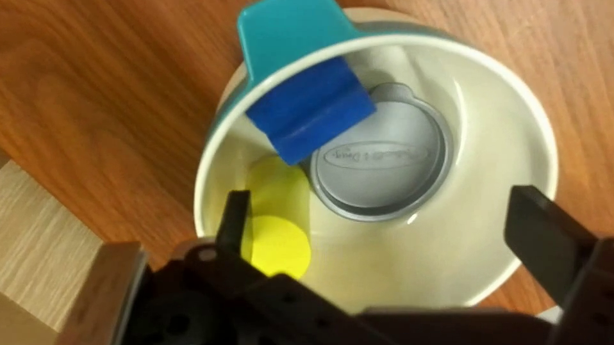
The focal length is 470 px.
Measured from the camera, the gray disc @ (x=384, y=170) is 20.6 cm away.
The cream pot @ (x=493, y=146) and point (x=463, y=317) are 11.1 cm apart.
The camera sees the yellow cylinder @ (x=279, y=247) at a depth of 17.0 cm.
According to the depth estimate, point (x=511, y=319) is 9.6 cm from the camera.
